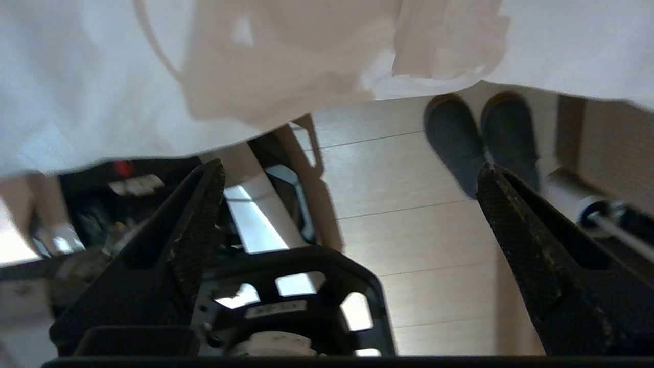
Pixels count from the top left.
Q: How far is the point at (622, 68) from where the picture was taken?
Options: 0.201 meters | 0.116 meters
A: 0.201 meters
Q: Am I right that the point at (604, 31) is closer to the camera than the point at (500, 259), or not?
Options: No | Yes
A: Yes
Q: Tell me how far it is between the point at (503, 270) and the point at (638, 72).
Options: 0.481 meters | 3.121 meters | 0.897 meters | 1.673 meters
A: 0.897 meters
